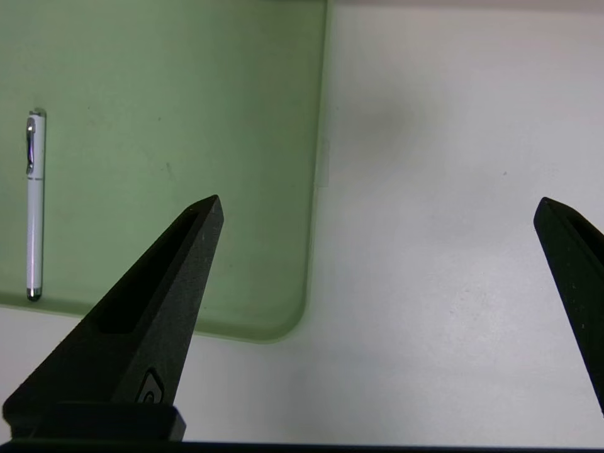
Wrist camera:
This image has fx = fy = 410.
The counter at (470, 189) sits 26.2 cm from the camera.
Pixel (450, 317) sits 27.0 cm from the camera.
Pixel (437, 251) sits 26.9 cm from the camera.
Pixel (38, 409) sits 6.6 cm from the camera.
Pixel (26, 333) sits 33.1 cm from the camera.
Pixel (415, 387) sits 27.7 cm from the camera.
